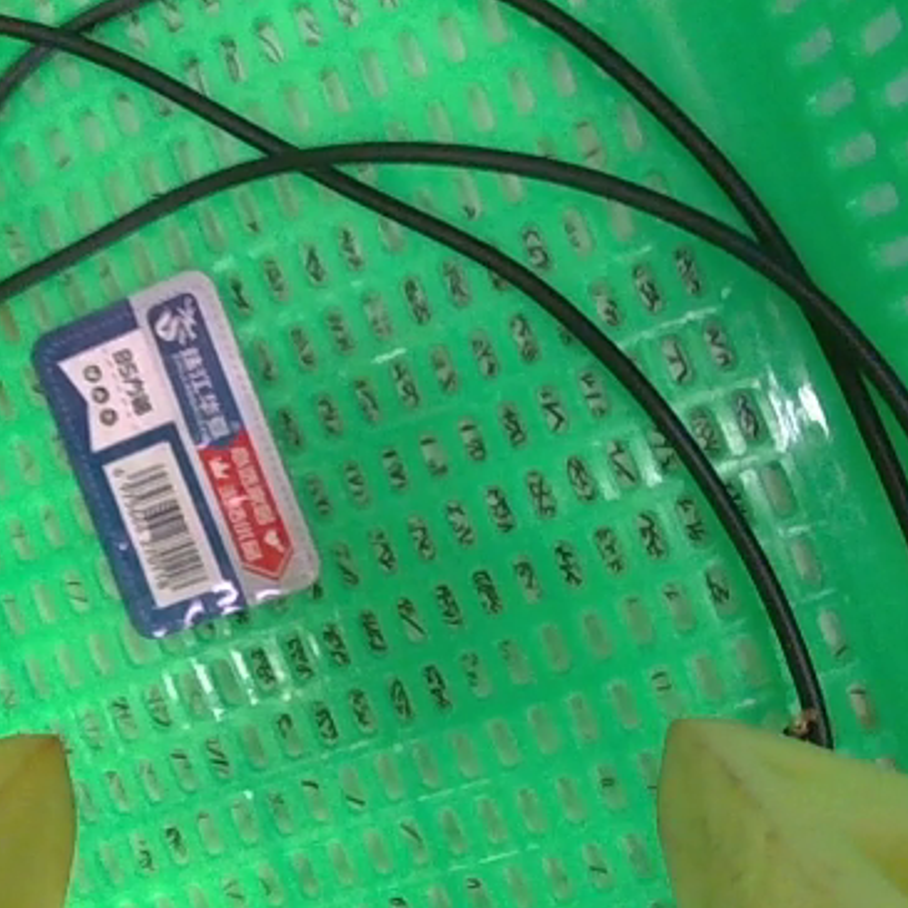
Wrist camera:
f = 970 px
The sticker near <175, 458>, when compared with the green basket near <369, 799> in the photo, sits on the left.
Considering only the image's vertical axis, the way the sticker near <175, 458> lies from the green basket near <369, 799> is up.
